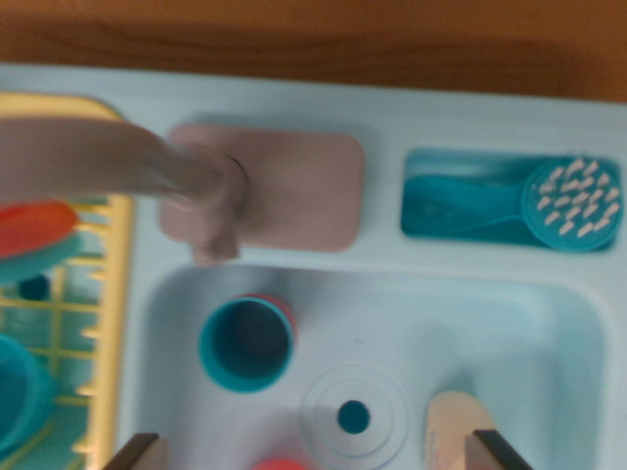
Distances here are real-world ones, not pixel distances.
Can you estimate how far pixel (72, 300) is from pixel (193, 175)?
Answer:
174 millimeters
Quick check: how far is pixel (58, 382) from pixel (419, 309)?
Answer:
196 millimeters
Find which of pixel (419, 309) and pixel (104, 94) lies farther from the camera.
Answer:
pixel (419, 309)
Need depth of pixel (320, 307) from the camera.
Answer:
320 millimeters
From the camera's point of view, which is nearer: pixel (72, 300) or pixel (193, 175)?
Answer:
pixel (193, 175)
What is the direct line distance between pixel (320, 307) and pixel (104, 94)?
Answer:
149 millimeters
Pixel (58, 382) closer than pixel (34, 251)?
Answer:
no
